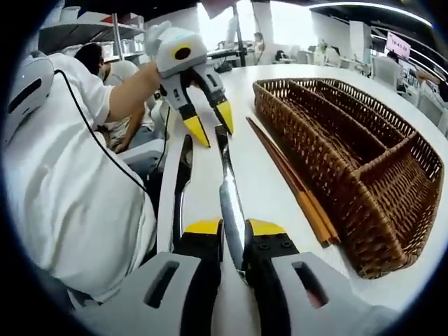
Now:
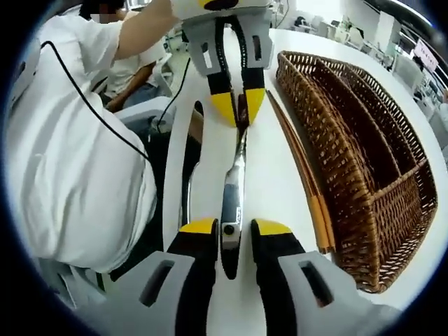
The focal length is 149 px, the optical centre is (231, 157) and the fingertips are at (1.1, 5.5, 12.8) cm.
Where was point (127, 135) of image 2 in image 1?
[127, 169]
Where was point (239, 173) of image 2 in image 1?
[228, 187]
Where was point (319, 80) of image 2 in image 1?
[296, 100]
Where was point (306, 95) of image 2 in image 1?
[278, 109]
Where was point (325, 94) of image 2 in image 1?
[302, 110]
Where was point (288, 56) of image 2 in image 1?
[262, 84]
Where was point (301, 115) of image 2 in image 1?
[278, 129]
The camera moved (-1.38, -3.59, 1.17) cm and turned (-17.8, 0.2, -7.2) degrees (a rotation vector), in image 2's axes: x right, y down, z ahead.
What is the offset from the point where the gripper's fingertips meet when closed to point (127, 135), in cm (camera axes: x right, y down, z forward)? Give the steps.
In image 1: (127, 169)
Lens distortion: too large to triangulate
Estimated depth ≈ 23.0 cm
Right of the camera ≈ -19.9 cm
Down from the camera ≈ -4.2 cm
Offset = (right, down, depth) - fingertips = (-19.9, -4.2, 23.0) - (1.1, 5.5, 12.8) = (-21.0, -9.7, 10.2) cm
Between the fingers? no
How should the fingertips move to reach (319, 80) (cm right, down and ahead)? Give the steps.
In image 1: (296, 100)
Lens distortion: too large to triangulate
Estimated depth ≈ 21.0 cm
Right of the camera ≈ 16.0 cm
Down from the camera ≈ -14.1 cm
Offset = (right, down, depth) - fingertips = (16.0, -14.1, 21.0) - (1.1, 5.5, 12.8) = (14.9, -19.6, 8.2) cm
Between the fingers? no
